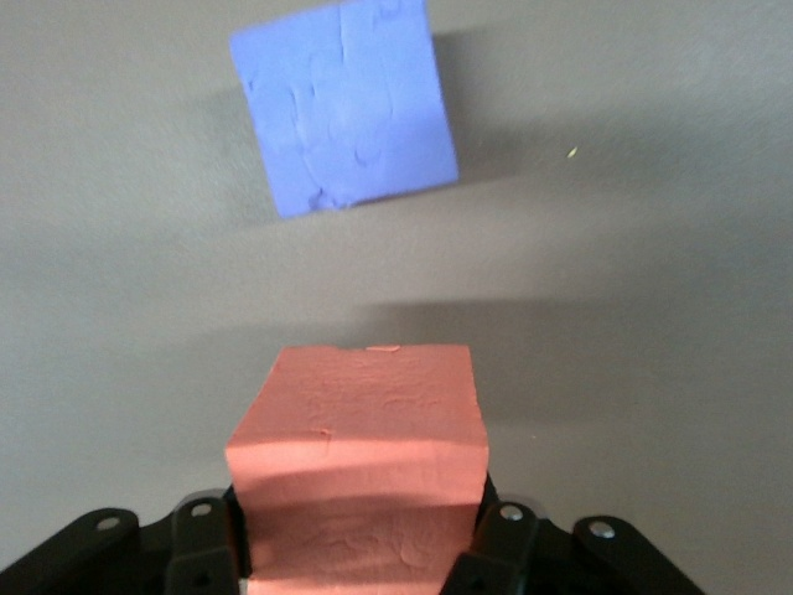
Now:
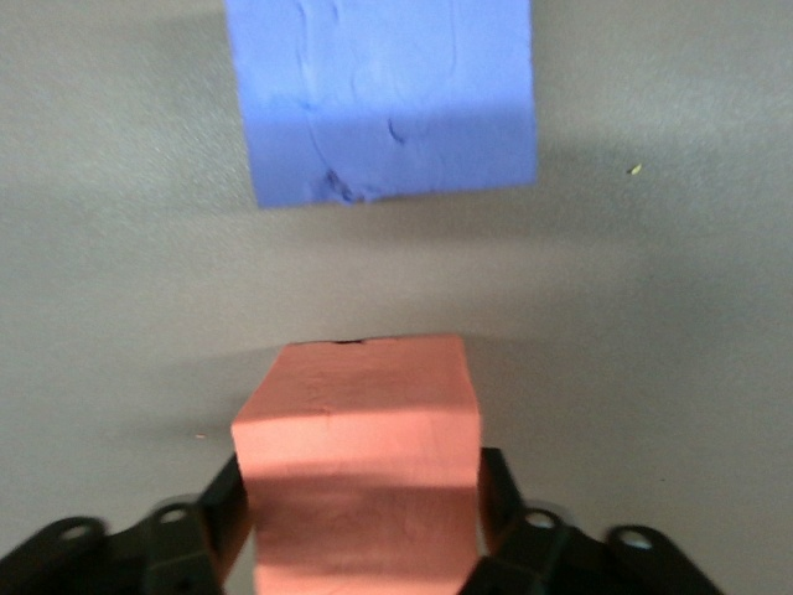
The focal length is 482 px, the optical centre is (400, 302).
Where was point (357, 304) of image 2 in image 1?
[369, 280]
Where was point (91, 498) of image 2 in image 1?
[196, 442]
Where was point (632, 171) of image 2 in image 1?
[570, 154]
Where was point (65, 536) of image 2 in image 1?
on the gripper
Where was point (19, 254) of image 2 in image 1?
[133, 268]
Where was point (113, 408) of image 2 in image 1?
[204, 374]
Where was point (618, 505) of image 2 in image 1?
[601, 426]
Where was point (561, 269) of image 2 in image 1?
[524, 237]
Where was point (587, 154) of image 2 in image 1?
[531, 145]
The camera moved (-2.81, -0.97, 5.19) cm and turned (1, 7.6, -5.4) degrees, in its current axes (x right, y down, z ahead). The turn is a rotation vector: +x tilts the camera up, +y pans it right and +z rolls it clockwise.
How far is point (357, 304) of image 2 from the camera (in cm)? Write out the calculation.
In image 1: (369, 280)
Lens distortion: small
Corrected for the turn = (369, 280) rotated by (-1, -7.6, 5.4) degrees = (306, 282)
Disparity in x = 306 - 357 = -51 px
Pixels from centre = 306 - 400 = -94 px
Depth = (focal length * move right - pixels from centre * move ahead) / disparity = (482 * (-2.81) - (-94) * 5.19) / (-51) = (-1354.42 - (-487.86)) / (-51) = -866.56 / (-51) = 17.0 cm
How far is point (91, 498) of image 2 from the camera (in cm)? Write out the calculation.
In image 1: (196, 442)
Lens distortion: small
Corrected for the turn = (196, 442) rotated by (-1, -7.6, 5.4) degrees = (100, 437)
Disparity in y = 437 - 498 = -61 px
Pixels from centre = 437 - 302 = 135 px
Depth = (focal length * move down - pixels from centre * move ahead) / disparity = (482 * (-0.97) - 135 * 5.19) / (-61) = (-467.54 - 700.65) / (-61) = -1168.19 / (-61) = 19.2 cm
